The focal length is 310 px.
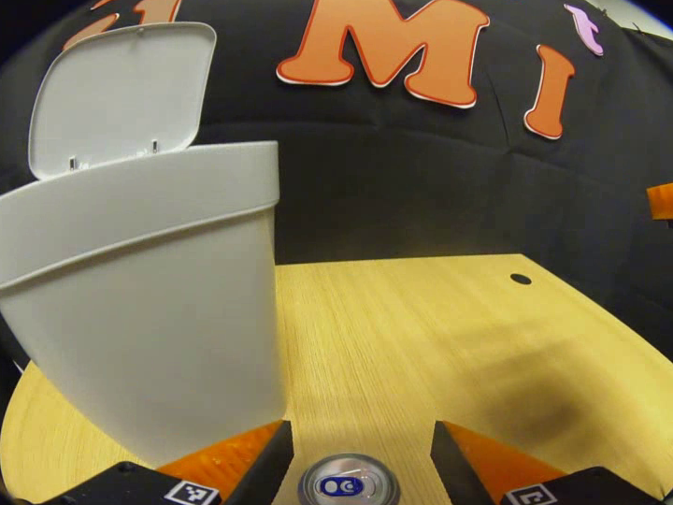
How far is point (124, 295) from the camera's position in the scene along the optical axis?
0.146 m

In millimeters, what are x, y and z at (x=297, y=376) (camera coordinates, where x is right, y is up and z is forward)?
(-51, -172, 340)

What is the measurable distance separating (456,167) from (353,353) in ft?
1.554

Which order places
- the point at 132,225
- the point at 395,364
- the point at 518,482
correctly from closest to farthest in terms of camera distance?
1. the point at 518,482
2. the point at 132,225
3. the point at 395,364

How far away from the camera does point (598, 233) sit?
743 mm

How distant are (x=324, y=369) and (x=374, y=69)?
546mm

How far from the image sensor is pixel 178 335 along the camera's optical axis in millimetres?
182

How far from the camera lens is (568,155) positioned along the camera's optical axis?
0.591 m

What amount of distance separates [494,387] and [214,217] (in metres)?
0.371

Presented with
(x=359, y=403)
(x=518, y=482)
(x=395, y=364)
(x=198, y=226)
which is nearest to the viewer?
(x=518, y=482)

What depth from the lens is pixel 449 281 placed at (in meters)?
0.596

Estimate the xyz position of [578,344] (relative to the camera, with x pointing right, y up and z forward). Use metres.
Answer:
(0.416, -0.166, 0.369)

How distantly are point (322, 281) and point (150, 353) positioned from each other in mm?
423

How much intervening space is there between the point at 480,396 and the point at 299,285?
1.259ft

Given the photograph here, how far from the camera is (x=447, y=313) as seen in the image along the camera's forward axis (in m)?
0.476

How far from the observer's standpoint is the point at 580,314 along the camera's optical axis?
1.496 feet

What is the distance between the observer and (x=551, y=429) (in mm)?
223

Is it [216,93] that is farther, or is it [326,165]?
[326,165]

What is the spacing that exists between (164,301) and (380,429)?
256 mm

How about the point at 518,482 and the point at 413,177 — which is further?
the point at 413,177

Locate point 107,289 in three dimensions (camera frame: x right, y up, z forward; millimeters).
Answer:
(-135, -18, 136)

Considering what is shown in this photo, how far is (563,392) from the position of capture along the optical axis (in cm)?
27.5

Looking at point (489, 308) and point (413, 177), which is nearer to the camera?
point (489, 308)
